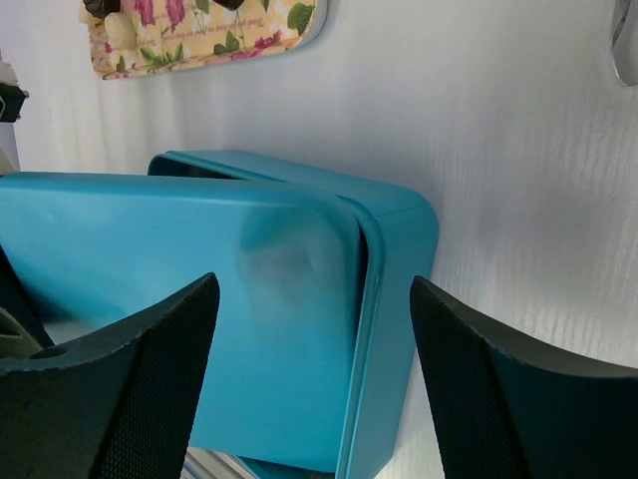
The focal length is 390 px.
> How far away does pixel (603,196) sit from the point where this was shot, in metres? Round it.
It's roughly 0.15 m from the lens.
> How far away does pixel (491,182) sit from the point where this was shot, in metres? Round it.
It's roughly 0.17 m from the lens.
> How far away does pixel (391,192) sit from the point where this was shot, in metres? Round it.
It's roughly 0.19 m from the lens.
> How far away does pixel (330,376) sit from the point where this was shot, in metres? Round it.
It's roughly 0.17 m from the lens.
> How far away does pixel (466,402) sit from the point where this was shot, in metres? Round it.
It's roughly 0.09 m from the lens.
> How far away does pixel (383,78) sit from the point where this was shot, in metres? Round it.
It's roughly 0.20 m from the lens.
